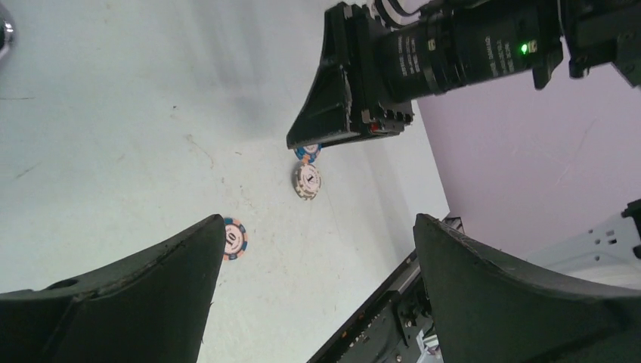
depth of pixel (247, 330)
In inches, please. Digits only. 12.3
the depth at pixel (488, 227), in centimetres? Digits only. 78.2
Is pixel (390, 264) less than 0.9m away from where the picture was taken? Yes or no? yes
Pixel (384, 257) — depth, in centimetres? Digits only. 52.6
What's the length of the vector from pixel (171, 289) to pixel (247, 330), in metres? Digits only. 0.245
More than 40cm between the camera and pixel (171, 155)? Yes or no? no
